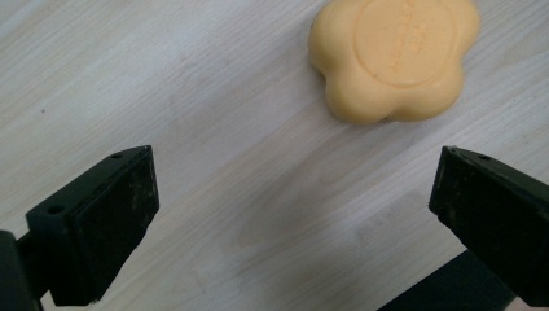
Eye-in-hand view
- direct distance the soap at [394, 61]–the spot at pixel [315, 80] (centimetres): 4
- range to the soap at [394, 61] (centimetres): 10
- the spot at pixel [315, 80] camera depth (centimetres): 14
